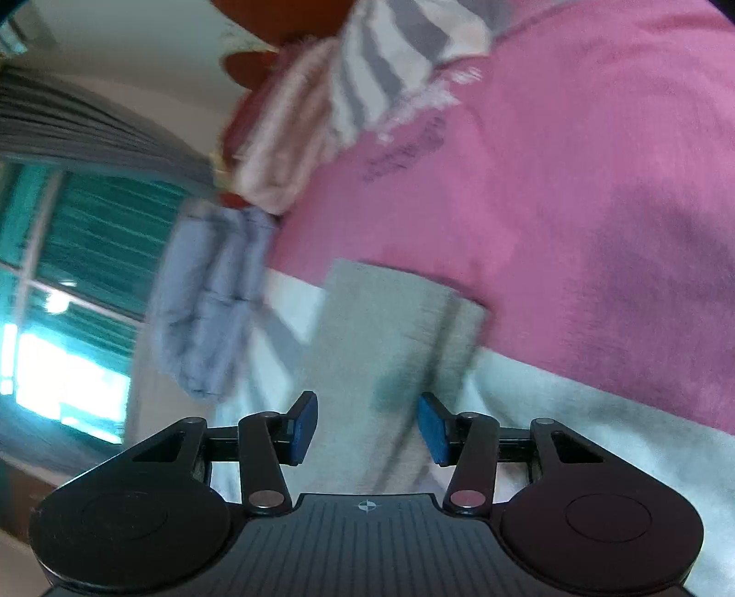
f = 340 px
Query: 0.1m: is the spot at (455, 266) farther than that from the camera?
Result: yep
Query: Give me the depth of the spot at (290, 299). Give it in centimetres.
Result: 48.1cm
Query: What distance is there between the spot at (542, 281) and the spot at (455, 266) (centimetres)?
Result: 6.2cm
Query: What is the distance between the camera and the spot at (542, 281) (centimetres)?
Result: 12.3cm
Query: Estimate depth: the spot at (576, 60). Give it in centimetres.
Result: 12.1cm
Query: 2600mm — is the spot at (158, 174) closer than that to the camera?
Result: yep
